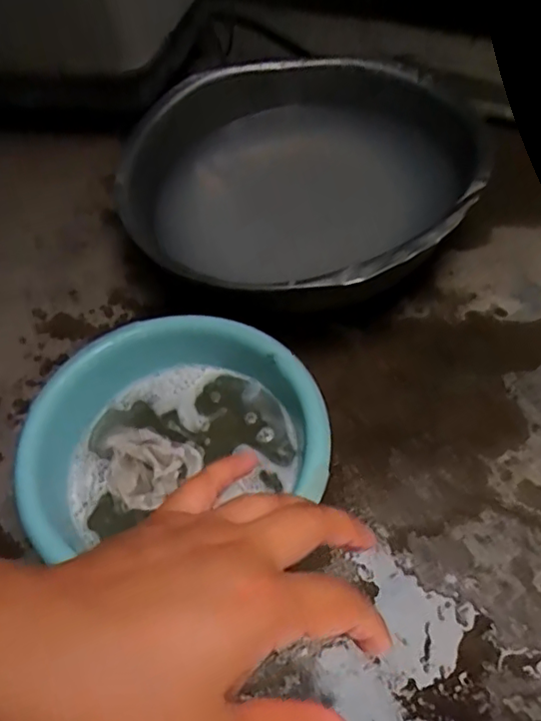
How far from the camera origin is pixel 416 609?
2.158 ft

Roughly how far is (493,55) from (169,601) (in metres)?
1.374

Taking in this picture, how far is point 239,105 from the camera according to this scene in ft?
3.398

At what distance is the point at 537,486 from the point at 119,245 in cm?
78.1

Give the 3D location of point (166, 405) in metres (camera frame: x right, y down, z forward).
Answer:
(-0.136, 0.059, 0.746)

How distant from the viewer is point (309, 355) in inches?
33.63

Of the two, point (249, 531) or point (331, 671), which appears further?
point (331, 671)

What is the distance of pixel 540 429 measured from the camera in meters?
0.761

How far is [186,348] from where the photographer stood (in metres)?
0.730

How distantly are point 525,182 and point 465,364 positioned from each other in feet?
1.141

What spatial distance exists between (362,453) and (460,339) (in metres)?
0.239

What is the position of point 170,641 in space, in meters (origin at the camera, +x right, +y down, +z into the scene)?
(-0.030, 0.084, 0.172)

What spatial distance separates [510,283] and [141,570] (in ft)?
2.902

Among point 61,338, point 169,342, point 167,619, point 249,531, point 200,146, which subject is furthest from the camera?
point 200,146

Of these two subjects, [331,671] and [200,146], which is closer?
[331,671]

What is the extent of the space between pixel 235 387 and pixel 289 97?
2.079 ft

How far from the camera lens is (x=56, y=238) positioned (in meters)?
1.026

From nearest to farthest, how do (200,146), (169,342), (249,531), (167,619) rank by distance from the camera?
(167,619) < (249,531) < (169,342) < (200,146)

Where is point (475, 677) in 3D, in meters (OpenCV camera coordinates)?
(0.221, 0.342, 0.617)

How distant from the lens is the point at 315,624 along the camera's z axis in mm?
197

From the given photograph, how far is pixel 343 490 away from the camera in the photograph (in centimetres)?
72.6

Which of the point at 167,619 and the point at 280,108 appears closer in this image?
the point at 167,619

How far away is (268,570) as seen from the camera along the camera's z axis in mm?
194
